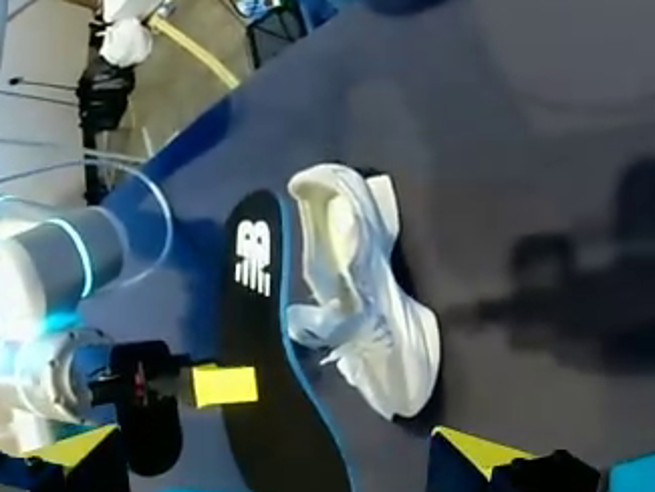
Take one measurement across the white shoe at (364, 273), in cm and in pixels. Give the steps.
True size ≈ 23.8 cm
Edges: (364, 178), (364, 396)
Size in pixels = 396 - 178 = 218 px
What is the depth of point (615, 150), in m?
0.318
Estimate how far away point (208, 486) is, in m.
0.712
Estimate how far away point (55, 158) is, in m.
2.220
